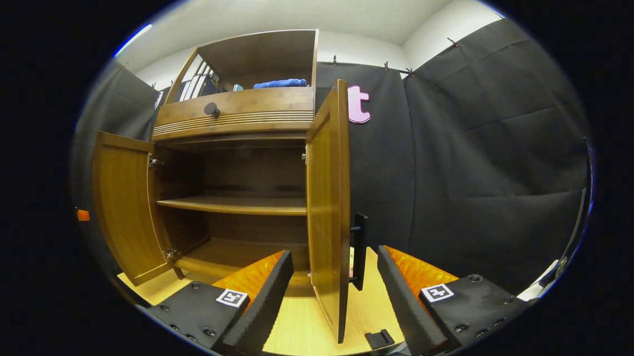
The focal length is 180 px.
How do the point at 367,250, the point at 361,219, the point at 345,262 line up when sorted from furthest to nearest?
the point at 367,250 > the point at 361,219 > the point at 345,262

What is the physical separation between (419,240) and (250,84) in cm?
145.1

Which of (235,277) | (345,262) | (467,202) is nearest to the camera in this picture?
(235,277)

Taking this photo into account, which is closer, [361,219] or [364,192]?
[361,219]

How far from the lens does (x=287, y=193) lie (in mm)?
787

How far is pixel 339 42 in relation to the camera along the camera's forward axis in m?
1.51

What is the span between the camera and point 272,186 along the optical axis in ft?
2.59

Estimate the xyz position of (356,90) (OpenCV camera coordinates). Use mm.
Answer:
(251, -647, 1006)

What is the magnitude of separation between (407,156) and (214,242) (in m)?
1.26

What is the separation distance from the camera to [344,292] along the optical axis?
17.3cm

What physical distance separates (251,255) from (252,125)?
64.7 cm

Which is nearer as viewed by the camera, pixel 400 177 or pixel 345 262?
pixel 345 262

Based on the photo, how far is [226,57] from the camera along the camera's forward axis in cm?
59.6

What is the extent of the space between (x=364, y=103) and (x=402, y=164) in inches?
19.82

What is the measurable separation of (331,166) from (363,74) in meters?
1.20

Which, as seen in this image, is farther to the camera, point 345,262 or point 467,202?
point 467,202

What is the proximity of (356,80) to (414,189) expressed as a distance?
90.6 centimetres

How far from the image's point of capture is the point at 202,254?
632 mm

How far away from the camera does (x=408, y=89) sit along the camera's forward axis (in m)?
1.00

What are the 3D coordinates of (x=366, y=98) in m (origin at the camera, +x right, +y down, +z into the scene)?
(0.314, -0.587, 1.001)

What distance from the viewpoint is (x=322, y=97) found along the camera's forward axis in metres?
0.99

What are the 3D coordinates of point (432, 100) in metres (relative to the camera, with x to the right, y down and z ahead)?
(0.687, -0.530, 0.801)

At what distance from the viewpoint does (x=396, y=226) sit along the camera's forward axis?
962 millimetres
